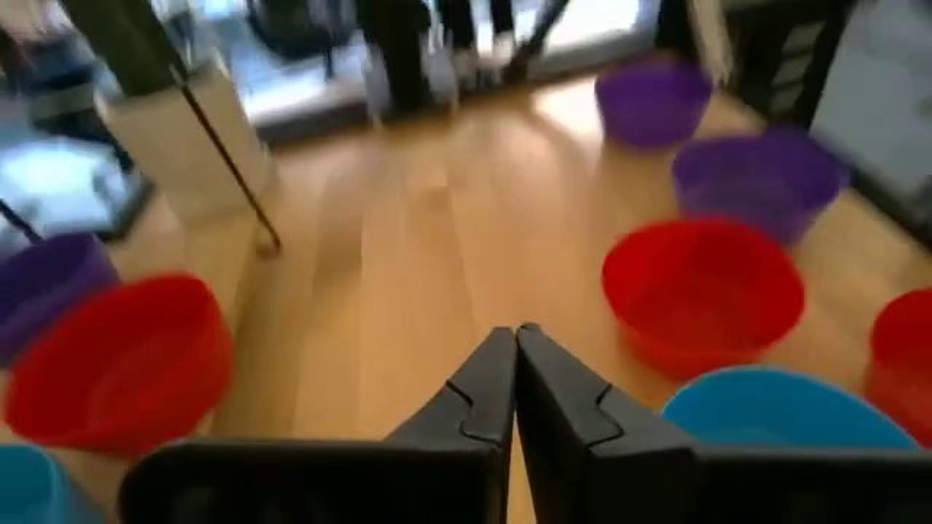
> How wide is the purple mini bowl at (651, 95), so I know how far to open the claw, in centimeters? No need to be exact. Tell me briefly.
Just about 10 centimeters.
